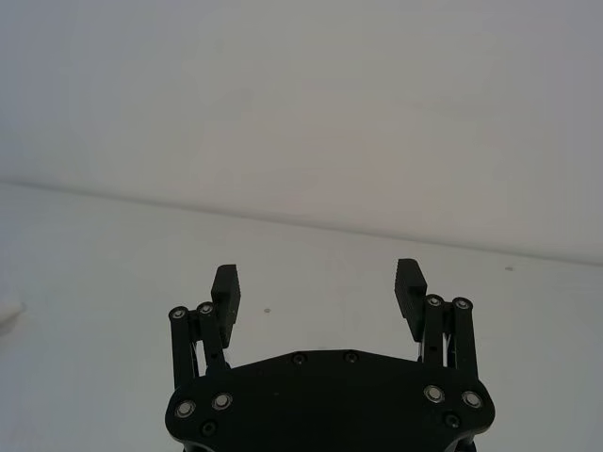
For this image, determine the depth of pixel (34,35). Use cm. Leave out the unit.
44.0
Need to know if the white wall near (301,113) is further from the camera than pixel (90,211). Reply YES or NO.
NO.
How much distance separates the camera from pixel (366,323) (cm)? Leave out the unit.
32.6
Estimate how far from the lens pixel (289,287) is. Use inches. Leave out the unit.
14.7
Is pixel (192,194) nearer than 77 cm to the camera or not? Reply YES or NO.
YES.
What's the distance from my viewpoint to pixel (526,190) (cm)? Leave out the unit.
36.1
